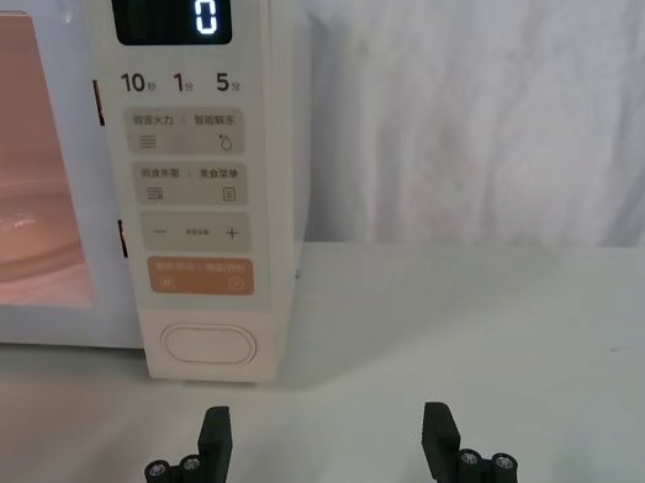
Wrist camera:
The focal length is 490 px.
- How far is the point at (104,28) from the point at (194,38)? (Unit: cm)
- Looks like 4.1 cm.
- does the camera sit more than 90 cm from the point at (486,74)
Reply YES or NO.
- NO.
- How far does the camera sit from the point at (104,28)? (Unit: cm)
- I'd say 21.8 cm.
- Is the point at (232,154) less than 20 cm out from the lens? Reply YES or NO.
- NO.
- Depth reading at the point at (253,455)? (Unit: cm)
- The camera is 26.4 cm from the point at (253,455).
- Can you tell me which is farther away, the point at (194,38) or the point at (555,10)?
- The point at (555,10) is more distant.
- dist the point at (555,10) to the point at (232,154)? (Unit: cm)
- That's roughly 43.3 cm.
- What's the camera depth reading for the point at (612,101)? (Unit: cm)
- Approximately 53.6 cm.
